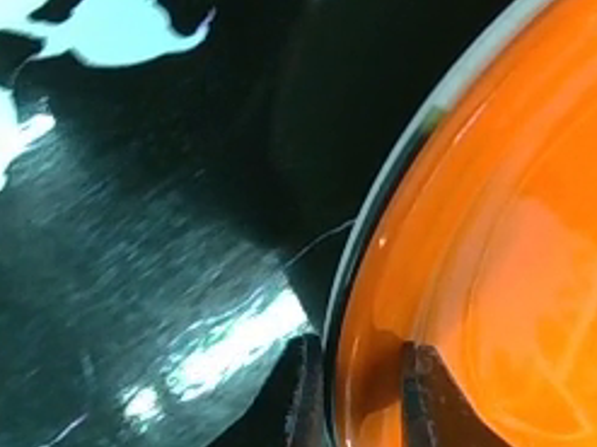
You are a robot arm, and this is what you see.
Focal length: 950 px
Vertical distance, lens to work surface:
13.4 centimeters.
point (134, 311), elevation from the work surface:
0.0 centimeters.
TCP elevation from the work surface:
2.3 centimeters.
